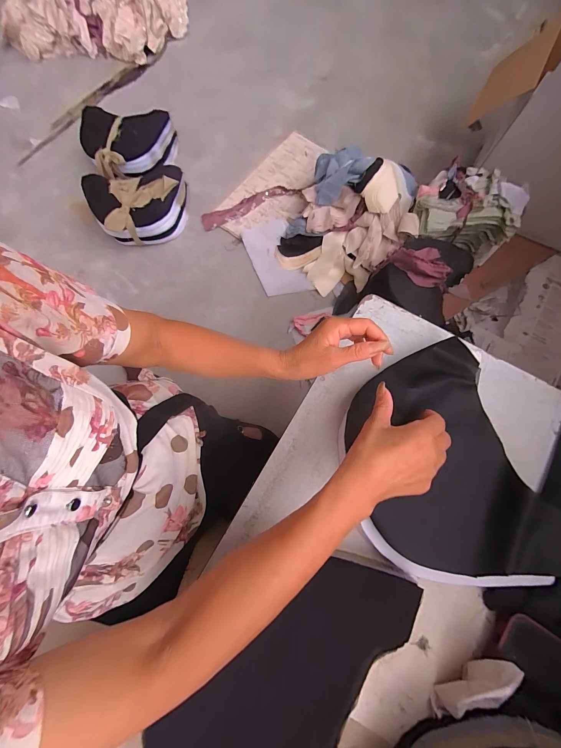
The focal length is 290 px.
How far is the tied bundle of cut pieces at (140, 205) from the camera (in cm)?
92.9
